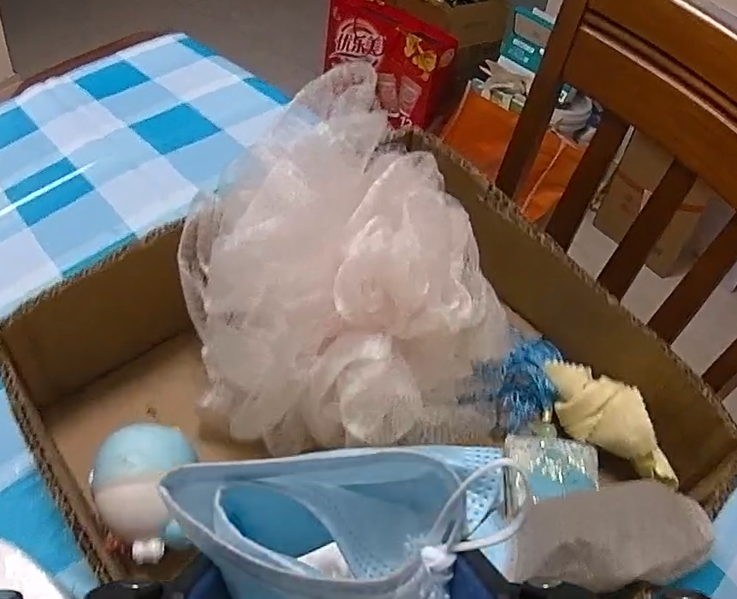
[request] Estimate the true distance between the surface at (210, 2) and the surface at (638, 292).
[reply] 77.4 inches
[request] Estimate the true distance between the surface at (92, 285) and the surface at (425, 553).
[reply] 7.9 inches
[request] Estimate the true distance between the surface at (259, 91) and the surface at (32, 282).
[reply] 10.0 inches
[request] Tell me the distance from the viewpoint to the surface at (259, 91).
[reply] 20.3 inches
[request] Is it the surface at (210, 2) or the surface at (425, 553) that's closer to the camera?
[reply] the surface at (425, 553)
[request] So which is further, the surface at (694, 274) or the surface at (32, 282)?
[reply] the surface at (694, 274)
